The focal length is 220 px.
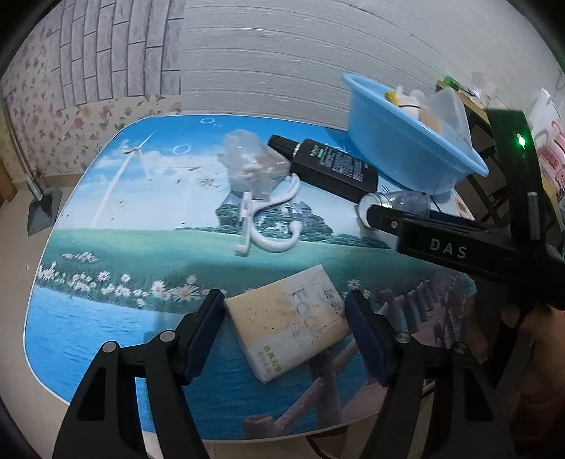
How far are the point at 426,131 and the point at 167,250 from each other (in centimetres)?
24.6

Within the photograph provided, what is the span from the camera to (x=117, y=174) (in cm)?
17.0

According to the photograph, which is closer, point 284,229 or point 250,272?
point 250,272

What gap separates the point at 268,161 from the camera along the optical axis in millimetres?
157

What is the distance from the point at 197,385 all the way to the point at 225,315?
0.152 feet

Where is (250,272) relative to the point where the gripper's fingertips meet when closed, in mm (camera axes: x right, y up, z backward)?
(-22, 11, -11)

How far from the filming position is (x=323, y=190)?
207 millimetres

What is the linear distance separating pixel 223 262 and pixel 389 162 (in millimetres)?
221

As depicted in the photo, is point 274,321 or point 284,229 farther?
point 284,229

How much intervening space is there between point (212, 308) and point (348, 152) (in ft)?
0.87

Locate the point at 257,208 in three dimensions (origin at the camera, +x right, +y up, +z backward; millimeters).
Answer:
(-19, 21, -164)

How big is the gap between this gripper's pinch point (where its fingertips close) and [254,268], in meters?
0.03

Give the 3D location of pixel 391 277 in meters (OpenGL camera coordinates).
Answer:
(0.090, -0.035, -0.162)

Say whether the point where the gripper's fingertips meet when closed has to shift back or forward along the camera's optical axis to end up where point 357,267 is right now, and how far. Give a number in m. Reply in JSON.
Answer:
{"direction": "forward", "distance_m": 0.031}

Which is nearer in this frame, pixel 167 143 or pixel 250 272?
pixel 250 272

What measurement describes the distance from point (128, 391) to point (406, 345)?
0.353 ft

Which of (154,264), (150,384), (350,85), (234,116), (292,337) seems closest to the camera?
(150,384)

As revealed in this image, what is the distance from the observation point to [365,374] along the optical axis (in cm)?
11.1

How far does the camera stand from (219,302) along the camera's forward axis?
0.342ft

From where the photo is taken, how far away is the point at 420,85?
1.741 feet

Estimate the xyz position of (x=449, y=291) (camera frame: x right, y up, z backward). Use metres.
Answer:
(0.168, -0.057, -0.166)

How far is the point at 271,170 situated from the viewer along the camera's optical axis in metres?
0.15

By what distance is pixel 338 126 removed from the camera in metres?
0.71

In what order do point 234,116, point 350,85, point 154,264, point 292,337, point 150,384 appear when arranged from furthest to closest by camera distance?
1. point 234,116
2. point 350,85
3. point 154,264
4. point 292,337
5. point 150,384

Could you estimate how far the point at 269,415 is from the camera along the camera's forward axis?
8.9 centimetres

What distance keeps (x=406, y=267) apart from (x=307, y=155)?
0.14m

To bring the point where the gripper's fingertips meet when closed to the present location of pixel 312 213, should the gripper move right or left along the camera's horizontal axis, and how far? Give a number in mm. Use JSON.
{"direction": "right", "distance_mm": 25}
